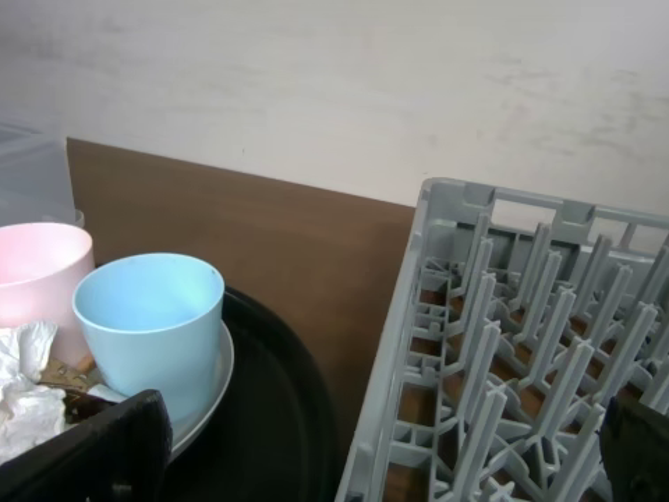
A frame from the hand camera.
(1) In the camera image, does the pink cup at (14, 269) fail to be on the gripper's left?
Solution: no
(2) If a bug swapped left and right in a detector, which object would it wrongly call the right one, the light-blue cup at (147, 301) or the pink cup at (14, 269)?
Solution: the pink cup
